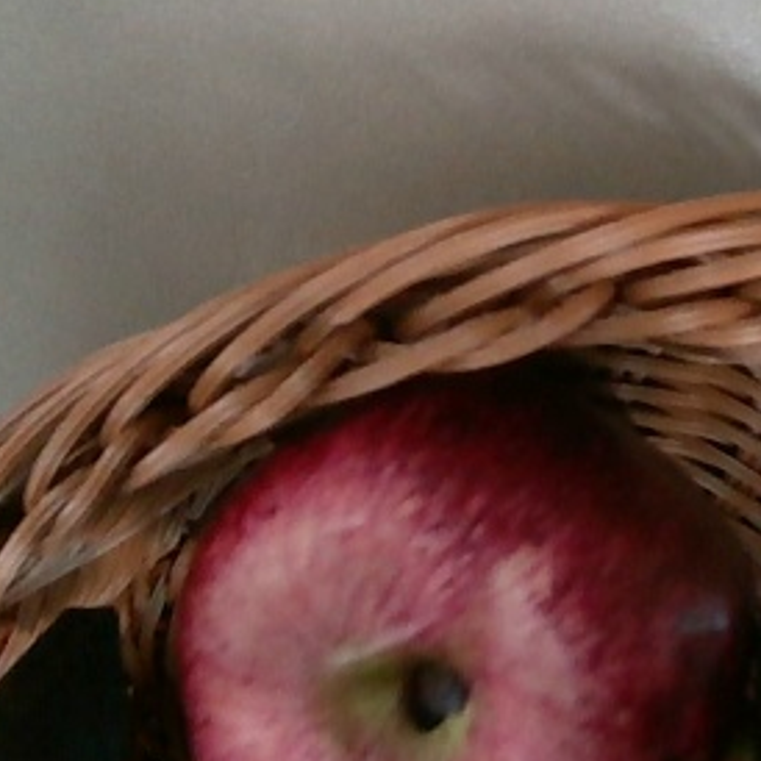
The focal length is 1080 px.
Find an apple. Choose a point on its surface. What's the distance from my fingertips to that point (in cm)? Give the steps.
Where the fingertips would meet: pixel (438, 674), depth ≈ 16.4 cm
Apple: pixel (462, 642), depth ≈ 11.9 cm
Forward = object depth - fingertip depth = 11.9 - 16.4 = -4.5 cm
Right of the fingertips ≈ 0.6 cm
Down from the fingertips ≈ -2.1 cm
Distance = sqrt(forward^2 + right^2 + down^2) = sqrt((-4.5)^2 + 0.6^2 + (-2.1)^2) = 5.0 cm
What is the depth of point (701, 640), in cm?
12.5
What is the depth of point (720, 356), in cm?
18.2
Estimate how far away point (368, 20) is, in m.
0.18
